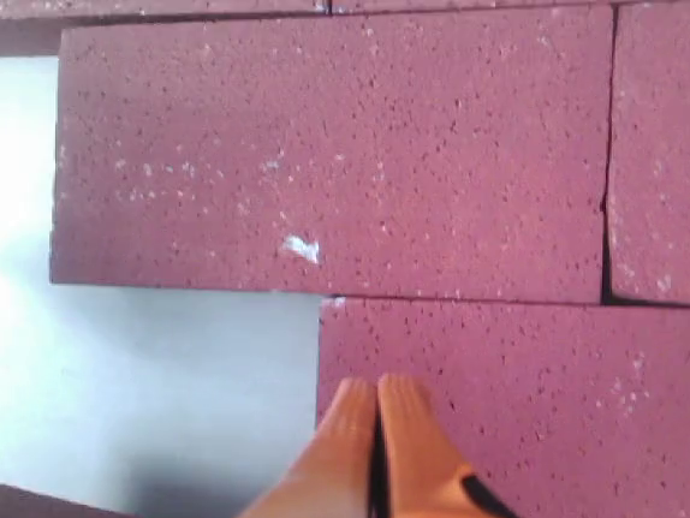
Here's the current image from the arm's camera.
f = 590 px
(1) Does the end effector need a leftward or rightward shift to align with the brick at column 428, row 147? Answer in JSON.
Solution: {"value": "right"}
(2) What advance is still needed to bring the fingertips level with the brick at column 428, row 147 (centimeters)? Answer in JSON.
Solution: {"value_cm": 14.1}
